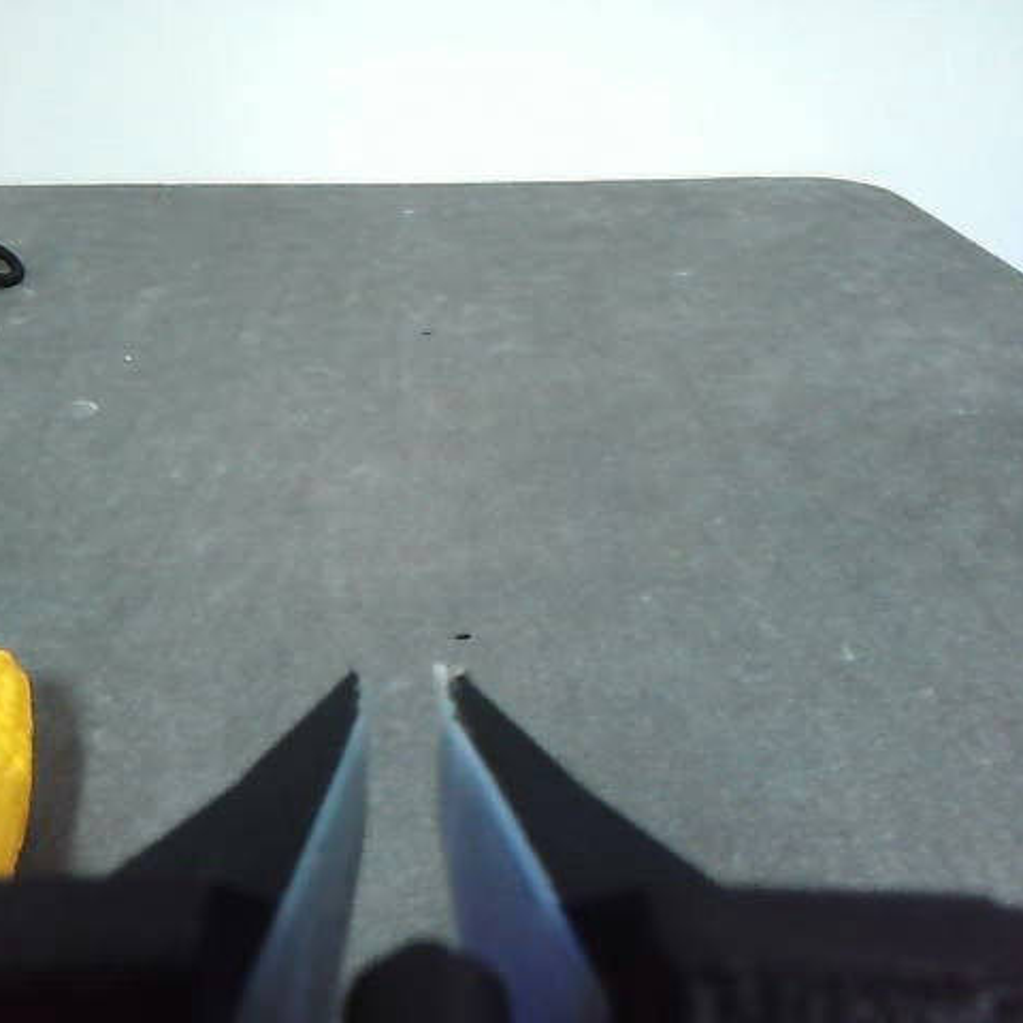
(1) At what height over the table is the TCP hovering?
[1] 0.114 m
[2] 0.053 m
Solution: [1] 0.114 m
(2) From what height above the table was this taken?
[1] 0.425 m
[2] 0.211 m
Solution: [2] 0.211 m
